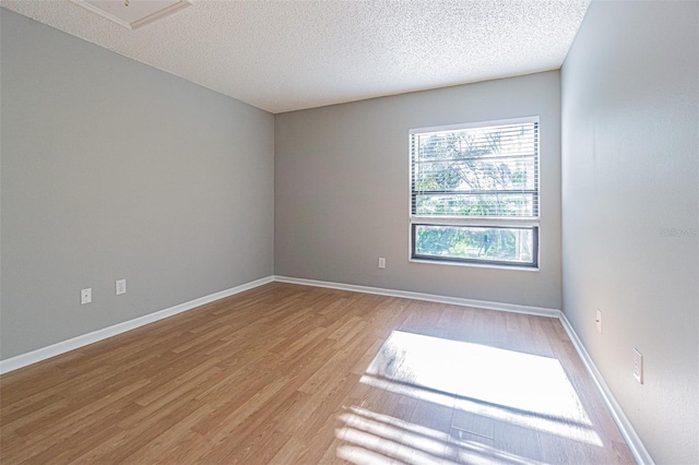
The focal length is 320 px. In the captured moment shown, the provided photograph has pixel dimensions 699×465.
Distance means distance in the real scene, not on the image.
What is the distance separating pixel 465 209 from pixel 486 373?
2000mm

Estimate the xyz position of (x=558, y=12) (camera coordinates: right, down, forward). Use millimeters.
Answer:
(1503, -1581, 2318)

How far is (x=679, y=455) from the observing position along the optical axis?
3.63ft

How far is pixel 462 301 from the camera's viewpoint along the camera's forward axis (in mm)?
3734

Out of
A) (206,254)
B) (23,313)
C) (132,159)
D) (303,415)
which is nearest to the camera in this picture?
(303,415)

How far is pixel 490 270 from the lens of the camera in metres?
3.60

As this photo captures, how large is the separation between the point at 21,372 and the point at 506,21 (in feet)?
14.2

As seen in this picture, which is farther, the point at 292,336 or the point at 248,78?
the point at 248,78

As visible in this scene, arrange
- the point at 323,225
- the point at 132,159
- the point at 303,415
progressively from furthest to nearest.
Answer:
1. the point at 323,225
2. the point at 132,159
3. the point at 303,415

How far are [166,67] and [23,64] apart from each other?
1.12 meters

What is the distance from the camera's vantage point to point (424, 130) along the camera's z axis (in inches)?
152

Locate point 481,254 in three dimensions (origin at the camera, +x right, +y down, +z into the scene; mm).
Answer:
(1516, 258, 3717)

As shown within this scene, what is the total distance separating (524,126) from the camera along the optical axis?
3441 millimetres

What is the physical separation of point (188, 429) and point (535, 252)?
11.3 feet

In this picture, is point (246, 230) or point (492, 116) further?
point (246, 230)

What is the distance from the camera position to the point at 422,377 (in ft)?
7.12

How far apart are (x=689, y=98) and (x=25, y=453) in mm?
3049

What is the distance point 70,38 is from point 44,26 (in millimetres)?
166

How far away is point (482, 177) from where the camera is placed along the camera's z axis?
3.63 metres

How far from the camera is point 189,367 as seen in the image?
7.53ft

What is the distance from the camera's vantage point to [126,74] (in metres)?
2.96

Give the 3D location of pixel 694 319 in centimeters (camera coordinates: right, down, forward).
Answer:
(113, 28, 106)
